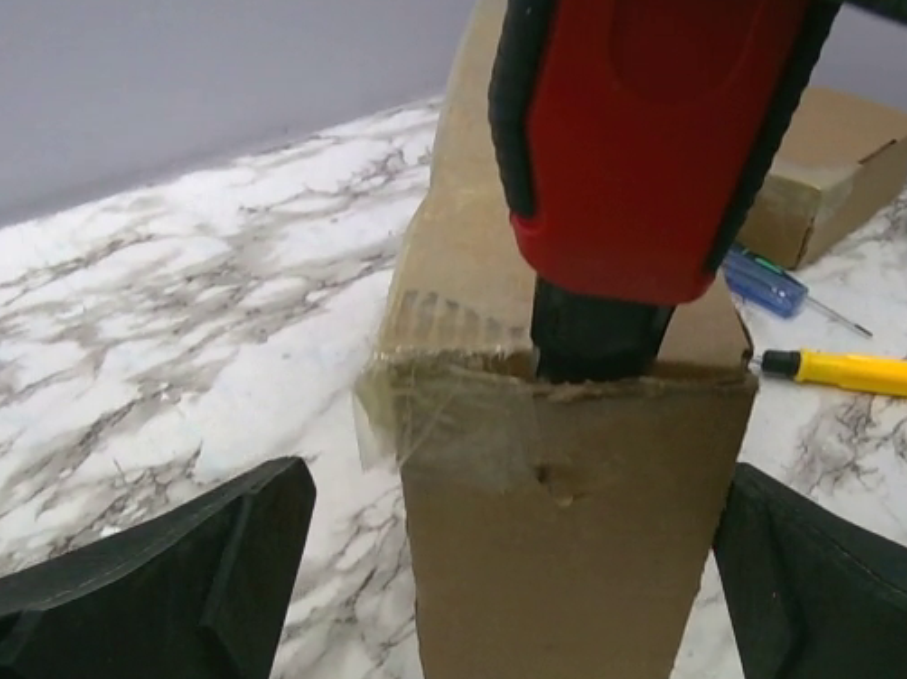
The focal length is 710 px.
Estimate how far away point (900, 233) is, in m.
0.536
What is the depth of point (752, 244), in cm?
49.8
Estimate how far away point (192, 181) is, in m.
0.547
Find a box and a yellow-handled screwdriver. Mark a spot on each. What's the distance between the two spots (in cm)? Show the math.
Box: pixel (562, 506), depth ≈ 13.2 cm
Yellow-handled screwdriver: pixel (884, 376), depth ≈ 39.2 cm
Difference in the image plane ≈ 19.0 cm
Depth difference = 39.2 - 13.2 = 26.0 cm
Total distance = √(difference in the image plane² + depth difference²) = √(19.0² + 26.0²) = 32.2 cm
